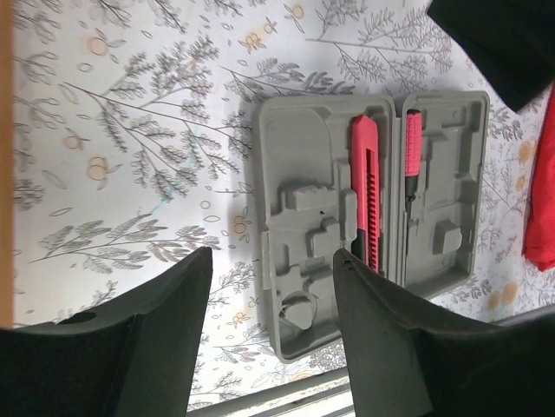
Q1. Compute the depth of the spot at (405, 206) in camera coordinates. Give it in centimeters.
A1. 30.5 centimeters

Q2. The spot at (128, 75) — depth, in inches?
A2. 7.6 inches

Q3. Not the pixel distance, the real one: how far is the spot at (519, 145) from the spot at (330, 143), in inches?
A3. 11.7 inches

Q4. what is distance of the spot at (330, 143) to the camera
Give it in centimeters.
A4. 26.6 centimeters

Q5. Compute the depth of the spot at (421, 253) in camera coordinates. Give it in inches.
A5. 13.6 inches

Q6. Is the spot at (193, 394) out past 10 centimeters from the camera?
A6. yes

